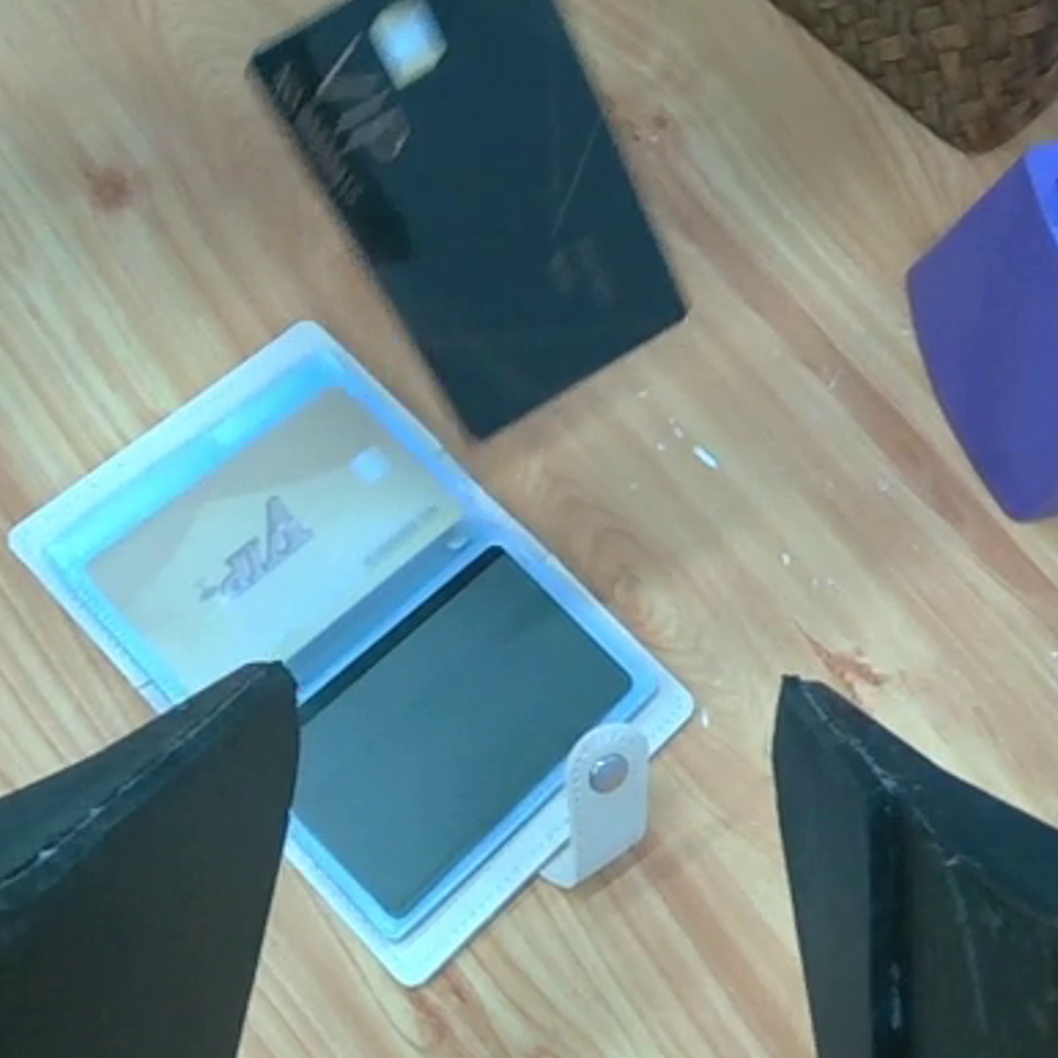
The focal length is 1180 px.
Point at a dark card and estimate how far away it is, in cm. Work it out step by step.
Pixel: (464, 157)
Endpoints: (362, 250), (602, 112)
Apparent size = √((602 - 362)² + (250 - 112)²) = 277 px
Real size ≈ 5.1 cm
Depth = focal length × real size / apparent size = 1180 × 5.1 / 277 = 21.7 cm
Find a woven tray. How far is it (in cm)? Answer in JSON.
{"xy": [971, 1], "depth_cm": 36.6}
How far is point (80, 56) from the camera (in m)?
0.374
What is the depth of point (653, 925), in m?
0.295
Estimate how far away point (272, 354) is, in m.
0.339
